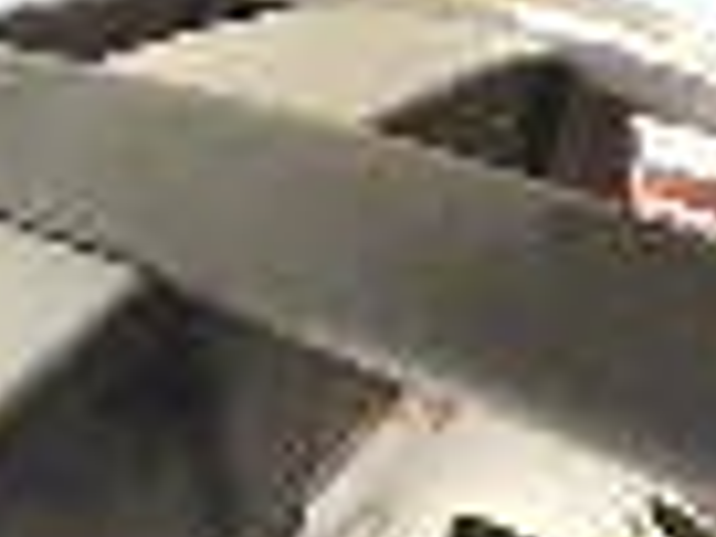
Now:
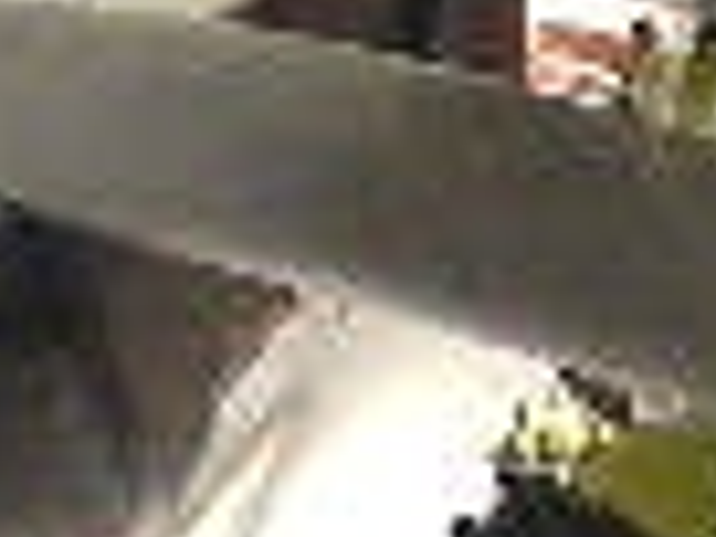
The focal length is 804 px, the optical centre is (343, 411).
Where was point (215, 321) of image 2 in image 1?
[321, 414]
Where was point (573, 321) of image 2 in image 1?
[672, 441]
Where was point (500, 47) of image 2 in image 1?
[615, 182]
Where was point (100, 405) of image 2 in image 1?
[201, 485]
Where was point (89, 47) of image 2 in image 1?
[243, 133]
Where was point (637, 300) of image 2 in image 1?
out of view
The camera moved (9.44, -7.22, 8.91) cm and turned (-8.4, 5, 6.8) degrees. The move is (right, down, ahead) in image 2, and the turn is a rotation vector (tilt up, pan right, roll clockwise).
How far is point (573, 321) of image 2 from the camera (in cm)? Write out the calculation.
Match in image 1: (672, 441)
Lens distortion: too large to triangulate
Estimated depth ≈ 168.4 cm
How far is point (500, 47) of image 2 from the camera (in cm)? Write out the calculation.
Match in image 1: (615, 182)
Lens distortion: too large to triangulate
Estimated depth ≈ 470.1 cm
